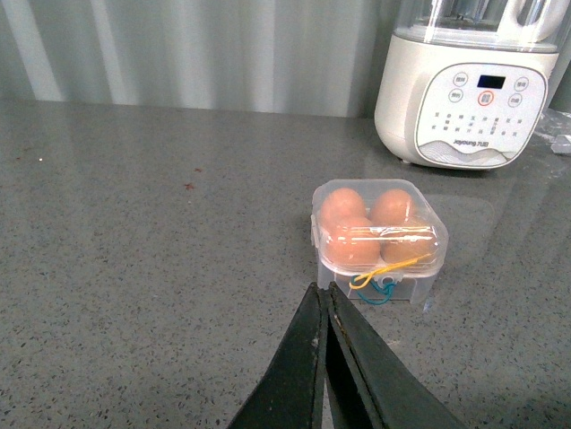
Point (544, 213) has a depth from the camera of 0.437 metres.
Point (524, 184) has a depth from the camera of 0.507 metres.
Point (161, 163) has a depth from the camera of 0.500 metres.
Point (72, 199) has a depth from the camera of 0.400 metres.
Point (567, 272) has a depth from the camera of 0.335 metres.
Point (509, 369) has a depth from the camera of 0.237 metres.
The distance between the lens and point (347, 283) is 0.272 metres.
